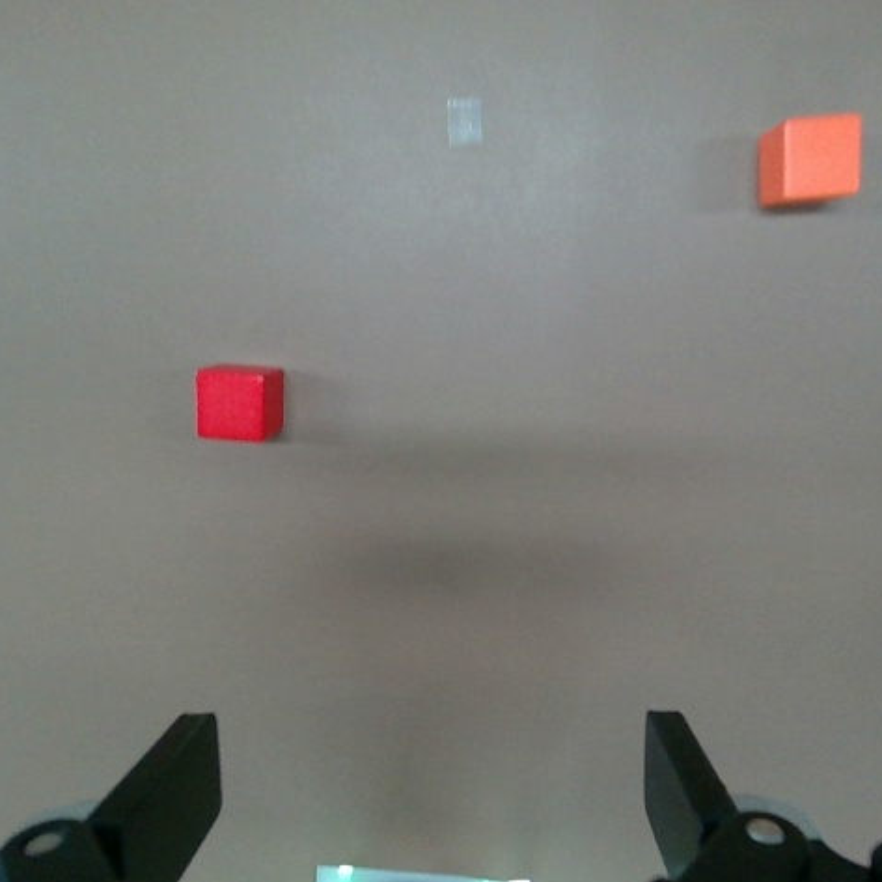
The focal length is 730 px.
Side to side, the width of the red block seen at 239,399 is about 5.8 centimeters.
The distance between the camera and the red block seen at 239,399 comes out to 50.3 centimeters.
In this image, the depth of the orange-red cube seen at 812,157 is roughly 46.9 centimeters.
